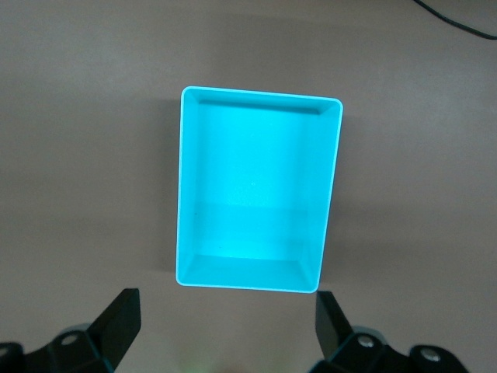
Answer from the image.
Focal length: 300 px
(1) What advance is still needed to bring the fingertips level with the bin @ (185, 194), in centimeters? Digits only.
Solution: 34.3
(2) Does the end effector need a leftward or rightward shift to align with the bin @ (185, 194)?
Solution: left
